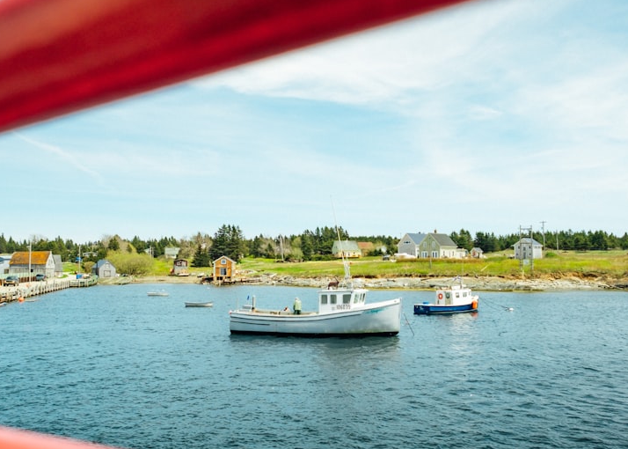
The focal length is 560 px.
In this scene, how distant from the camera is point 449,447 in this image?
667 inches

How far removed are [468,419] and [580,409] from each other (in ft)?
15.4

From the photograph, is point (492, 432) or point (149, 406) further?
point (149, 406)

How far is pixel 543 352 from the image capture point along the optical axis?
106 feet

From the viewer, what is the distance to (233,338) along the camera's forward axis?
40.1 metres

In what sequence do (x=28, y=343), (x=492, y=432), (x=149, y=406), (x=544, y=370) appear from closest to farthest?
(x=492, y=432)
(x=149, y=406)
(x=544, y=370)
(x=28, y=343)

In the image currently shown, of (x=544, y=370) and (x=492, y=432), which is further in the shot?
(x=544, y=370)

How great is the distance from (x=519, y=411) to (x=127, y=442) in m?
13.9

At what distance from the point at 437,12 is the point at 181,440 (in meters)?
20.0

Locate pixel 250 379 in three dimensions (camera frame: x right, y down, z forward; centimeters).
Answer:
(-308, 755, 2749)

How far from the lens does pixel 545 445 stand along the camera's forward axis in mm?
16963

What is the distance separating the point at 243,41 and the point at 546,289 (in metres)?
84.9

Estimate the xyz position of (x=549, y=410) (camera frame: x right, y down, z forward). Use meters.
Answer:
(8.87, 7.01, 20.63)

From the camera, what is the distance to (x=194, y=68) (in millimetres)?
551

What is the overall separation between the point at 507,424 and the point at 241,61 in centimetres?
2103

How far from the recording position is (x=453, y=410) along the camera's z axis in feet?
68.6

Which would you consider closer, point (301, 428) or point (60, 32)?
point (60, 32)

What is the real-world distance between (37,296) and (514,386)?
72789 mm

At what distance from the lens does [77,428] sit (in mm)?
20322

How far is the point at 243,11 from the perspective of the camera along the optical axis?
1.52ft

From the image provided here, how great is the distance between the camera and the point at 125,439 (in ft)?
61.5

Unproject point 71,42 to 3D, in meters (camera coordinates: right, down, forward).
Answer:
(-0.25, -0.19, 0.59)

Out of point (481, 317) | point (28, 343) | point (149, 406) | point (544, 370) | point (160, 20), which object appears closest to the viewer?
point (160, 20)
